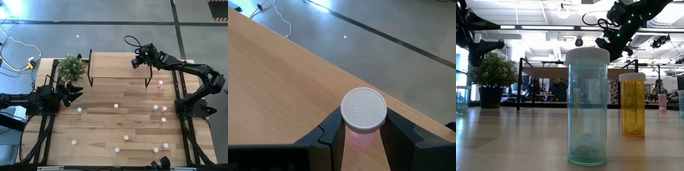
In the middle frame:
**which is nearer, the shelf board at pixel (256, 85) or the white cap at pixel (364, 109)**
white cap

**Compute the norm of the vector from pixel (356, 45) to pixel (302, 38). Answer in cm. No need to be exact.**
59

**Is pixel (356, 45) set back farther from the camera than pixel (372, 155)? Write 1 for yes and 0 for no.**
1

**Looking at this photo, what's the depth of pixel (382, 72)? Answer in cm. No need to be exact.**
143

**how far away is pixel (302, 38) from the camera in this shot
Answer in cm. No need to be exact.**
167

